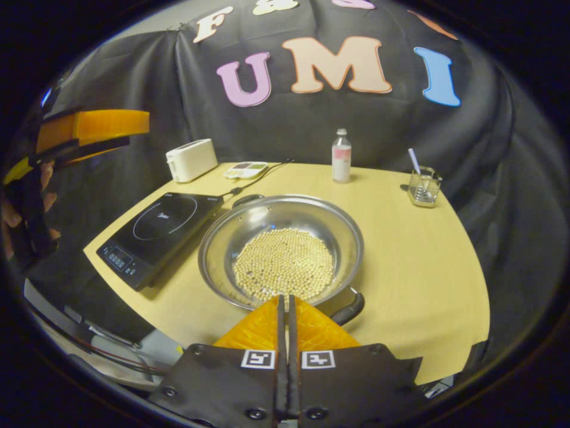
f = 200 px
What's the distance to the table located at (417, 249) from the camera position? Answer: 0.338 m.
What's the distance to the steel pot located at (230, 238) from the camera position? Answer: 0.371 m.
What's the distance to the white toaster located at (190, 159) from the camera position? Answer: 0.699 m.
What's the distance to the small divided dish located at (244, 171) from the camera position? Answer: 0.742 m.
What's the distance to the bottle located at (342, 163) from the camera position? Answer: 0.573 m.
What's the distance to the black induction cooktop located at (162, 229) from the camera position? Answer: 0.390 m.
